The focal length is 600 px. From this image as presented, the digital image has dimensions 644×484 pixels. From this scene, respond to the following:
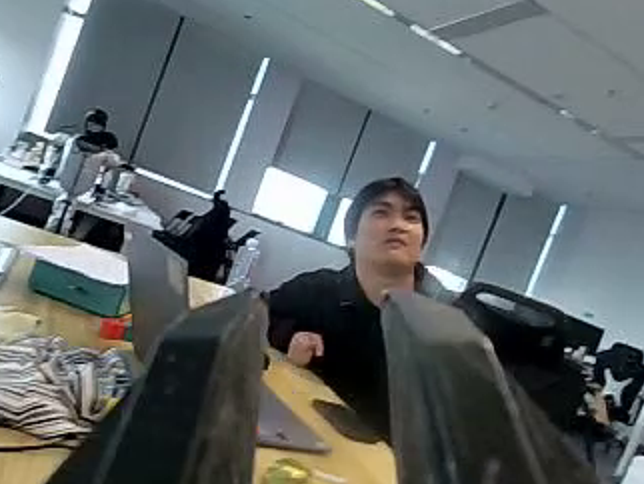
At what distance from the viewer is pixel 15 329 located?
0.84 m

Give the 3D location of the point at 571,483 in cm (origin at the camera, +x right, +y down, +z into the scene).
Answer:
(2.4, 2.4, 6.0)

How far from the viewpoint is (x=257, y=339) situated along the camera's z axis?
9.0cm

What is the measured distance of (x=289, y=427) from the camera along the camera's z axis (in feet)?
3.06

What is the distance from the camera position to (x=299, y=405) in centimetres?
108.9

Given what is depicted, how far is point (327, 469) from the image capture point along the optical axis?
844 millimetres

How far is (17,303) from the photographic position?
102.1cm

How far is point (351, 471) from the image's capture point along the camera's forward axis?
0.88 m

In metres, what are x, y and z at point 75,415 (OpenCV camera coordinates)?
(-0.278, 0.195, 0.674)

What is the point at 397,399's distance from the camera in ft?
0.27

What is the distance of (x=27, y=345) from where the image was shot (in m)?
0.76
